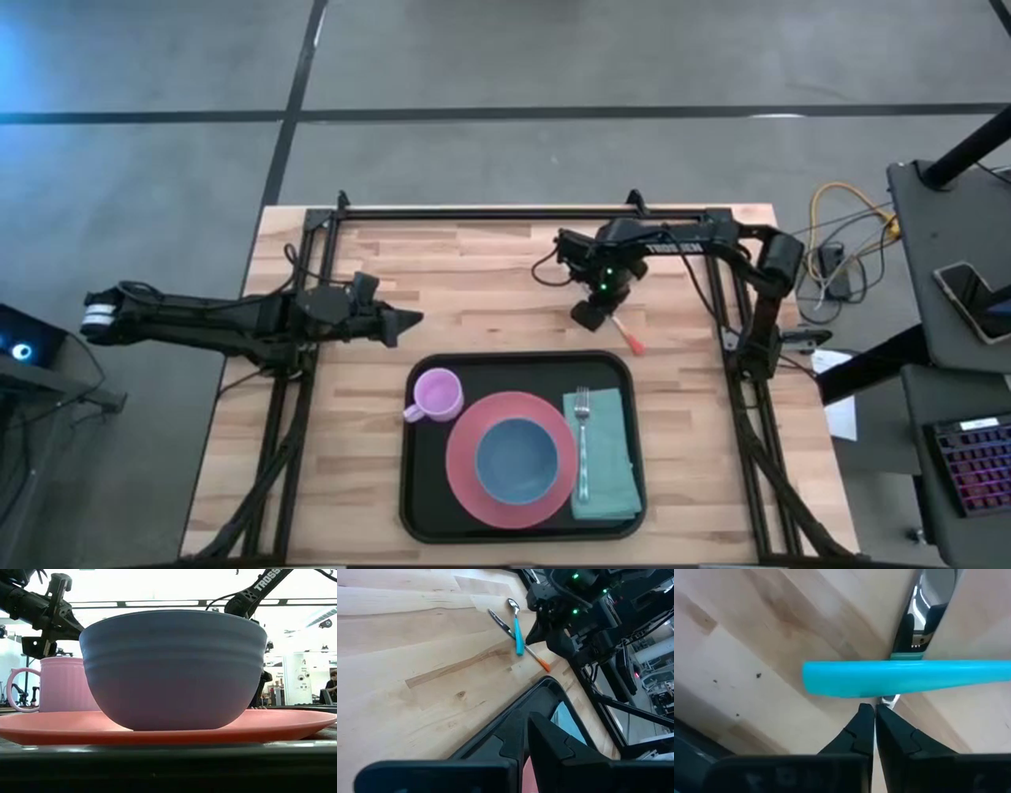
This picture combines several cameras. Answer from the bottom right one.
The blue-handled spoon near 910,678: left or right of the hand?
Right

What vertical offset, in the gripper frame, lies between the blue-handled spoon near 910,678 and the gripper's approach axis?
Up 0.9 inches

